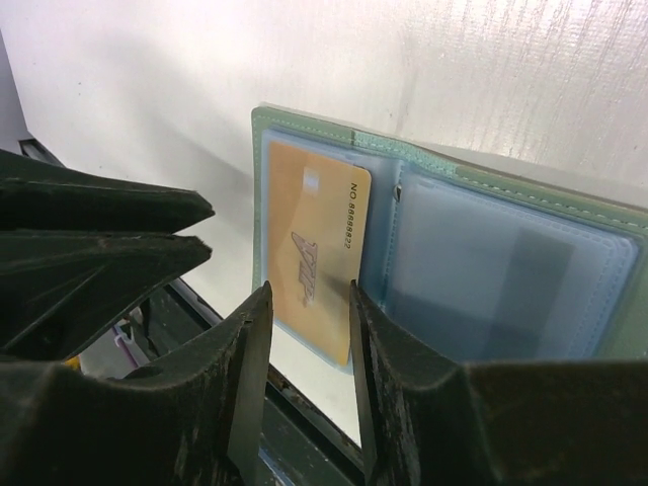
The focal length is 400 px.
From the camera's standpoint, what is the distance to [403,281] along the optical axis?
0.135 meters

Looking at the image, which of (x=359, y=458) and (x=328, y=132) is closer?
(x=328, y=132)

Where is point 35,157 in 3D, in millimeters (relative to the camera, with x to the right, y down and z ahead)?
(-397, -120, 535)

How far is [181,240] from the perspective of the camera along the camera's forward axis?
5.99 inches

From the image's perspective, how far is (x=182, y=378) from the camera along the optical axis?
70mm

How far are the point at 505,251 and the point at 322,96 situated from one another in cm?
8.6

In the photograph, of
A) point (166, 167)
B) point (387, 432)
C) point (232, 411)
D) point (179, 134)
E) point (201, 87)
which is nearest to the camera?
point (387, 432)

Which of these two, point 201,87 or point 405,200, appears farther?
point 201,87

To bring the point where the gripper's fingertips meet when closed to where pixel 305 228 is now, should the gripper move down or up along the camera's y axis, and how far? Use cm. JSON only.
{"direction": "up", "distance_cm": 2.6}

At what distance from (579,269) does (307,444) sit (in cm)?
20.2

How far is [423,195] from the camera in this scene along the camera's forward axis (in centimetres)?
11.9

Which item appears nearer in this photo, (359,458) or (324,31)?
(324,31)

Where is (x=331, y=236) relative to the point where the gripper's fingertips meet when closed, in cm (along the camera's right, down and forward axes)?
(0.8, -2.3, 0.2)

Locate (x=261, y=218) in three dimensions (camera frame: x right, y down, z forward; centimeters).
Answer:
(-3.0, -1.2, 18.3)

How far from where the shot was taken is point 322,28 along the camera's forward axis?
138mm

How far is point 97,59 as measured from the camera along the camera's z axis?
11.23 inches

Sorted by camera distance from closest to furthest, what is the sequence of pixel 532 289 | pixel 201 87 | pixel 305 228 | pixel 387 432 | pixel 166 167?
1. pixel 387 432
2. pixel 532 289
3. pixel 305 228
4. pixel 201 87
5. pixel 166 167

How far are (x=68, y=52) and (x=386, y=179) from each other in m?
0.330

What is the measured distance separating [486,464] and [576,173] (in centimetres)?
8.9

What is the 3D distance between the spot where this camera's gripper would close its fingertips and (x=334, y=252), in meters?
0.020

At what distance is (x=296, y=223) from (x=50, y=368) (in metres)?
0.130

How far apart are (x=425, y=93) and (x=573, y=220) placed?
5.5 centimetres

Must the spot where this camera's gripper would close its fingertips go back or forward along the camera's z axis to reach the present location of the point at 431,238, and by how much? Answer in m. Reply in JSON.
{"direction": "back", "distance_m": 0.027}

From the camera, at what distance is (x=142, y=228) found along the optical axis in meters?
0.168

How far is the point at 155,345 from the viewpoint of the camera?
0.393 metres

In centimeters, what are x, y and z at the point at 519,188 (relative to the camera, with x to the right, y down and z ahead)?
(5.1, -1.5, 10.4)

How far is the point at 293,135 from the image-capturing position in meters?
0.157
